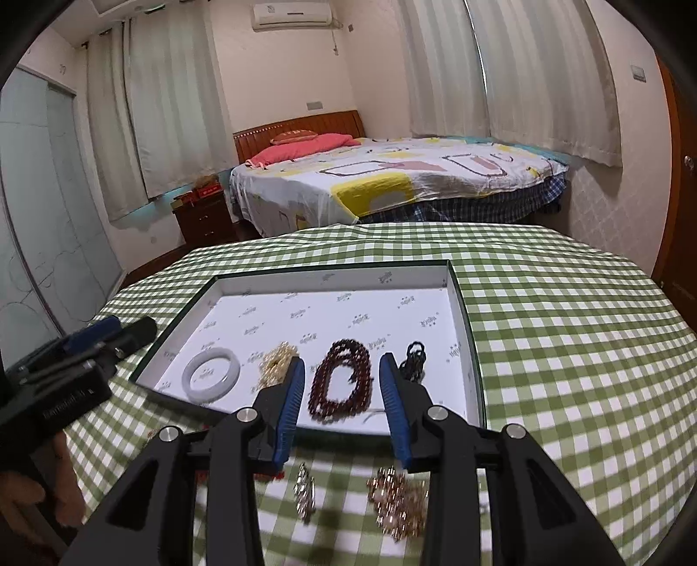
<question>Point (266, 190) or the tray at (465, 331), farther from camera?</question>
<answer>point (266, 190)</answer>
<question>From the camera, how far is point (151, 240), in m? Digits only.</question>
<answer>2.044</answer>
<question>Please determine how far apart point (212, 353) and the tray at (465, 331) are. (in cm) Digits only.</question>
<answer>25.7</answer>
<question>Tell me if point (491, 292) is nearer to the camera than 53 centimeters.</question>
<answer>yes</answer>
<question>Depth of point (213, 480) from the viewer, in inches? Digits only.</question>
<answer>1.9</answer>
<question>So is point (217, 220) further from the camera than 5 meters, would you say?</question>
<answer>no</answer>
